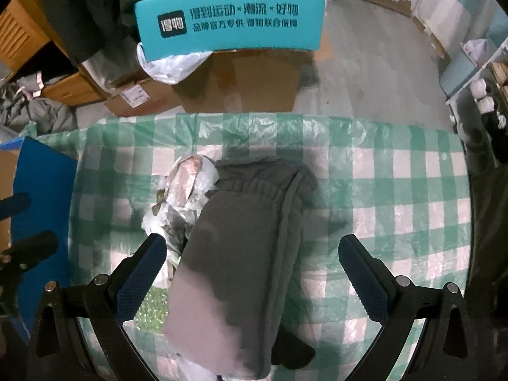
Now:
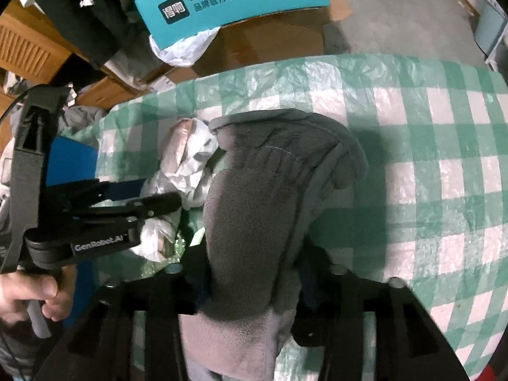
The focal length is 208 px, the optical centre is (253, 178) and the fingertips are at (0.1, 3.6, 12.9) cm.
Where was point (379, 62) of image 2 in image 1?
[361, 126]
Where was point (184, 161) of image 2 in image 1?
[192, 195]
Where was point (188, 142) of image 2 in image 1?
[196, 179]
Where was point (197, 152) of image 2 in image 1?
[208, 190]
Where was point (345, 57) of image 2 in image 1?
[335, 119]
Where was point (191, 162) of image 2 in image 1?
[201, 199]
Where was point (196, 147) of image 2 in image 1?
[206, 185]
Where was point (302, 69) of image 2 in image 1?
[299, 125]
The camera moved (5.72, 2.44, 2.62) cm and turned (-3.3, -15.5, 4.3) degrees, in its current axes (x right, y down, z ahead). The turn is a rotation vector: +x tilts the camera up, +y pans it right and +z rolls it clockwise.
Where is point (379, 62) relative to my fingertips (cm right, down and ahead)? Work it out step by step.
In image 1: (361, 126)
Lens distortion: too large to triangulate
Depth ≈ 14.5 cm
Right of the camera ≈ 11.8 cm
Down from the camera ≈ -10.8 cm
Offset = (right, down, depth) - fingertips = (11.8, -10.8, 14.5) - (0.1, 3.6, 12.9) = (11.7, -14.4, 1.6) cm
Would closing now pinch that exact spot? no
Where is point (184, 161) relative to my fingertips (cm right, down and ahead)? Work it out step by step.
In image 1: (192, 195)
Lens distortion: small
Corrected for the turn = (192, 195) rotated by (3.3, 15.5, -4.3) degrees = (251, 185)
Disparity in x = 251 - 184 = 67 px
Pixels from centre = 251 - 253 = -2 px
Depth = (focal length × move right - pixels from centre × move ahead) / disparity = (208 × 5.72 - (-2) × 2.62) / 67 = (1189.76 - (-5.24)) / 67 = 1195 / 67 = 17.8 cm
Right of the camera ≈ -6.2 cm
Down from the camera ≈ -1.5 cm
Offset = (right, down, depth) - fingertips = (-6.2, -1.5, 17.8) - (0.1, 3.6, 12.9) = (-6.3, -5.1, 4.9) cm
Would closing now pinch that exact spot? no
